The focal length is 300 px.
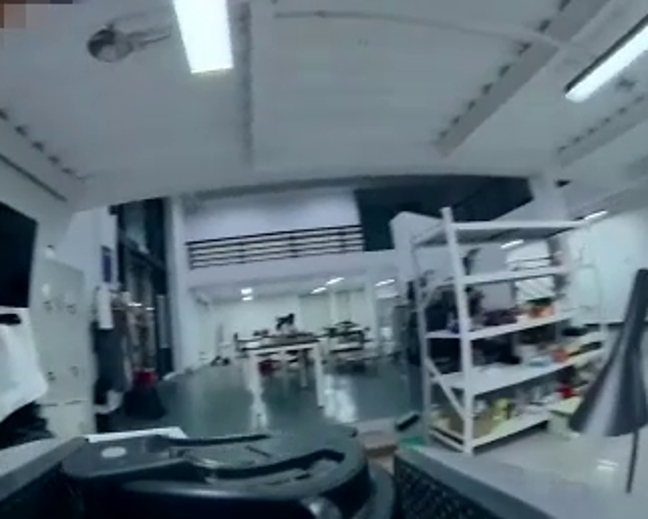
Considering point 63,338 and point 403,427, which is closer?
point 63,338

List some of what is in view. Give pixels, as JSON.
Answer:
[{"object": "lid", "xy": [224, 507]}]

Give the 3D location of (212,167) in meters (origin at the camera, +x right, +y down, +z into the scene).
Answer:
(-0.955, -0.837, 2.531)

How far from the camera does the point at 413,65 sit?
1.95 m

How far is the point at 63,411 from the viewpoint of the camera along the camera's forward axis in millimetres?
1143

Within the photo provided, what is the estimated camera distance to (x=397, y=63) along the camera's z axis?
1907 millimetres

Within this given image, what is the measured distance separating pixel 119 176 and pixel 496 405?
3724 millimetres

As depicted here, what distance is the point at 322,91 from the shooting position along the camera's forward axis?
6.824 ft

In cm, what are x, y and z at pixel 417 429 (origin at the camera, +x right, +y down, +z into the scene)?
(87.4, 143.8, 243.5)

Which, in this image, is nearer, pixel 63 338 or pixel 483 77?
pixel 63 338

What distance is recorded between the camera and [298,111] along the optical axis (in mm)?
2241

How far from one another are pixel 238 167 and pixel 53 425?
2412 mm

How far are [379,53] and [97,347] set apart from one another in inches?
127.40

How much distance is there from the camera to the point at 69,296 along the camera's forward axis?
154.6cm

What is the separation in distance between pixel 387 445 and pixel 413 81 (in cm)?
269.8

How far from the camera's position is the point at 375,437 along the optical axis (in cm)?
228.4

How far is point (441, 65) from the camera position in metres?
1.96
